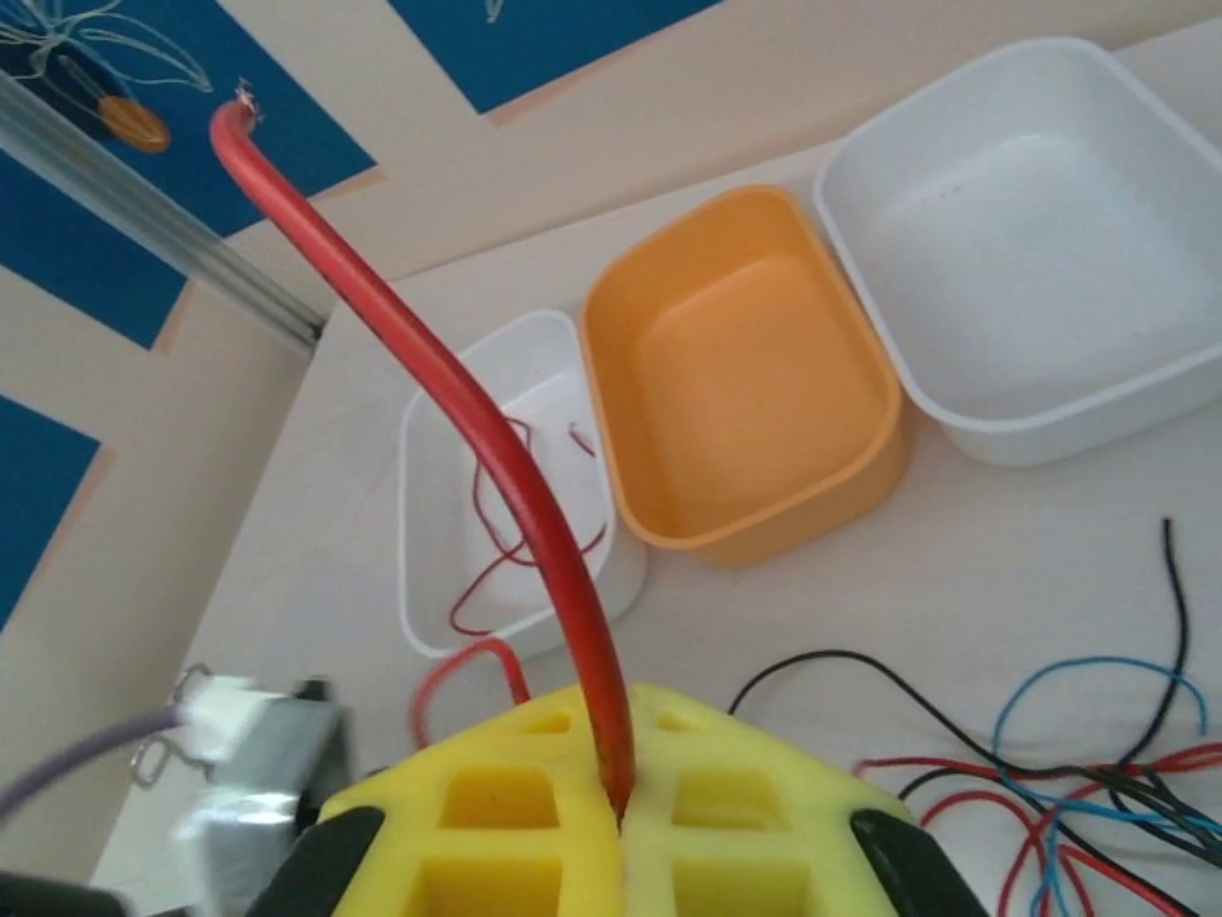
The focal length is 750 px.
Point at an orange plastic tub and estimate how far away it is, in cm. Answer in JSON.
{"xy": [745, 383], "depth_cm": 49.9}
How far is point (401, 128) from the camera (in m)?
0.645
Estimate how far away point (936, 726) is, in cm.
34.7
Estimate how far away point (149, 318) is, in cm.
77.6
